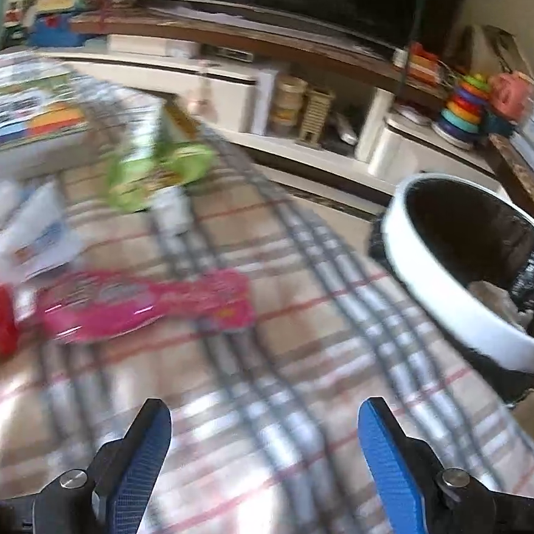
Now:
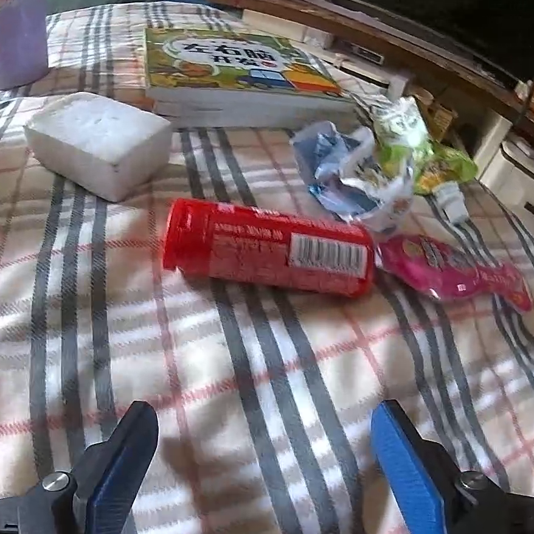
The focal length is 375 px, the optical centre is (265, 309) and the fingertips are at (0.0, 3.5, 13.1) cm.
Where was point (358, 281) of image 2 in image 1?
out of view
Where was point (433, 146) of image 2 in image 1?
[162, 152]
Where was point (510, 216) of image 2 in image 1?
[277, 203]
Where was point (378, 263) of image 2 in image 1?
[24, 316]
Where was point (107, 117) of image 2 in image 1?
out of view
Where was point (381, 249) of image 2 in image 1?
[35, 299]
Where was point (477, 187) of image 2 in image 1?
[227, 179]
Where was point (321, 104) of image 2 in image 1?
[48, 145]
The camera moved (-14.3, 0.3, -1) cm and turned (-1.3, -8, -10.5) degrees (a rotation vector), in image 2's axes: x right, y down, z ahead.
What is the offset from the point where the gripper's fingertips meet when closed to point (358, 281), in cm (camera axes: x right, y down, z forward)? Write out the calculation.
Same point in image 1: out of view, so can't triangulate
Depth ≈ 15.8 cm
Right of the camera = (x − centre x) × depth ÷ focal length = (358 − 265) × 15.8 ÷ 375 = 3.9 cm
Down from the camera = (y − centre y) × depth ÷ focal length = (281 − 309) × 15.8 ÷ 375 = -1.2 cm
From the fingertips = (right, down, depth) − fingertips = (3.9, -1.2, 15.8) − (0.0, 3.5, 13.1) = (3.9, -4.7, 2.7) cm
Would closing now pinch that exact spot? no
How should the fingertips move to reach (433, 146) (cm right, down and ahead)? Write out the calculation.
Same point in image 1: (162, 152)
Lens distortion: too large to triangulate
Depth ≈ 24.4 cm
Right of the camera ≈ 12.8 cm
Down from the camera ≈ -12.3 cm
From the fingertips = (right, down, depth) − fingertips = (12.8, -12.3, 24.4) − (0.0, 3.5, 13.1) = (12.8, -15.8, 11.3) cm
Would closing now pinch that exact spot? no
